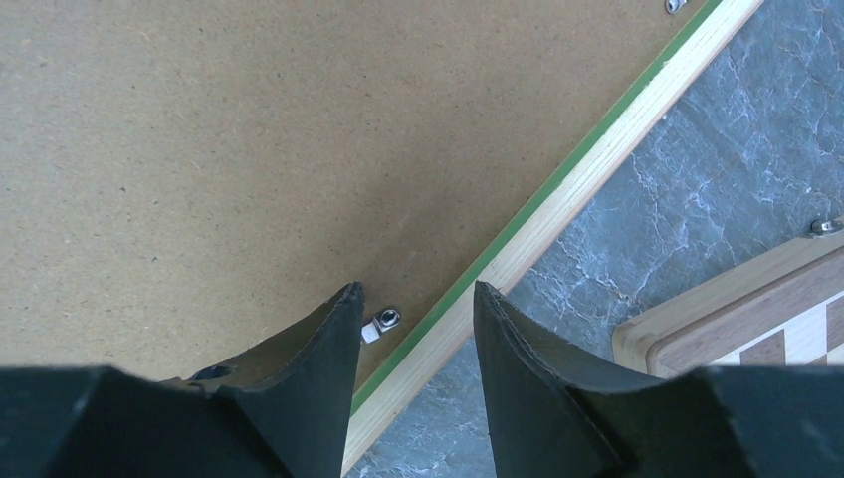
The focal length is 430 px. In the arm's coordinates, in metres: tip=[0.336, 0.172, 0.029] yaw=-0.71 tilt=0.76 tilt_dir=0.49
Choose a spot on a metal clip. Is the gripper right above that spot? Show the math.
Metal clip: pixel (385, 321)
Where the gripper would land: (404, 279)
Offset right in the image ≈ -0.008 m
Offset up in the image ≈ -0.015 m
Image right, in the arm's axes = (cos(yaw), sin(yaw)) = (cos(-0.71), sin(-0.71)) = (0.758, -0.652)
Image up, in the arm's axes = (-sin(yaw), cos(yaw)) = (0.652, 0.758)
Move = offset right · image right + offset up · image up = -0.008 · (0.758, -0.652) + (-0.015) · (0.652, 0.758) = (-0.016, -0.006) m
Target = tip + move = (0.336, 0.172) + (-0.016, -0.006) = (0.320, 0.166) m
Distance to move = √((-0.016)² + (-0.006)²) = 0.017 m
Lined up (within 0.02 m)? 0.017 < 0.02, so yes
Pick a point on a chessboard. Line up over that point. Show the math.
Chessboard: pixel (760, 318)
Where the gripper would land: (404, 279)
Offset right in the image ≈ 0.176 m
Offset up in the image ≈ -0.032 m
Image right, in the arm's axes = (cos(yaw), sin(yaw)) = (cos(-0.71), sin(-0.71)) = (0.758, -0.652)
Image up, in the arm's axes = (-sin(yaw), cos(yaw)) = (0.652, 0.758)
Move = offset right · image right + offset up · image up = 0.176 · (0.758, -0.652) + (-0.032) · (0.652, 0.758) = (0.113, -0.139) m
Target = tip + move = (0.336, 0.172) + (0.113, -0.139) = (0.449, 0.033) m
Distance to move = √(0.113² + (-0.139)²) = 0.179 m
Lined up already (within 0.02 m)? 0.179 ≥ 0.02, so no
